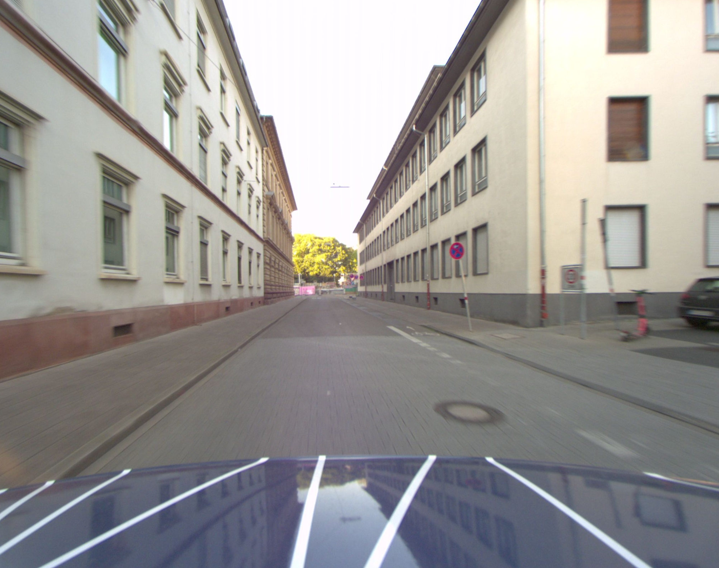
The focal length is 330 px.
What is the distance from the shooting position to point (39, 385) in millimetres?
4556

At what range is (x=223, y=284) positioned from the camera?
15.5 meters

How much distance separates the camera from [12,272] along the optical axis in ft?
15.3

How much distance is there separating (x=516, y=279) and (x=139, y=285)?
1173cm

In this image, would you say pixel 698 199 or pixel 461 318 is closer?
pixel 698 199

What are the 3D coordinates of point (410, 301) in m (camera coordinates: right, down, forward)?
(3.64, 1.32, 24.98)

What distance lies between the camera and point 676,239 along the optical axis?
11.8 metres

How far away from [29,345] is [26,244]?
1675 millimetres

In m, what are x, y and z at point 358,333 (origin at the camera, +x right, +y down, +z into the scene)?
(-0.09, 1.81, 11.94)

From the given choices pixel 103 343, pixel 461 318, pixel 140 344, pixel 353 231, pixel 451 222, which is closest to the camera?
pixel 103 343

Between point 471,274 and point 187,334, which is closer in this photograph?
point 187,334

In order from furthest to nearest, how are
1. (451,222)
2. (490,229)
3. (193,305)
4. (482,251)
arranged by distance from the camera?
(451,222) → (482,251) → (490,229) → (193,305)

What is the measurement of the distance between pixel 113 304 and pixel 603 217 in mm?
14448

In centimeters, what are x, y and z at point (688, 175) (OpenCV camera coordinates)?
(1043, -346, 1187)

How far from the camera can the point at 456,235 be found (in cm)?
1663

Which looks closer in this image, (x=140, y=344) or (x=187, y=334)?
(x=140, y=344)

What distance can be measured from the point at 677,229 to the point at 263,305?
2347 cm

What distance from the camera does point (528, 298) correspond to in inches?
441

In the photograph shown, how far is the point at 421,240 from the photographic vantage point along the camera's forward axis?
72.5ft

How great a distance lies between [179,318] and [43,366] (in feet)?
17.9

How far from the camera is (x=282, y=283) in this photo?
1540 inches

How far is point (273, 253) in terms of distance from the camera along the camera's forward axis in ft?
104

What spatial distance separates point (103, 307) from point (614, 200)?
1496 cm
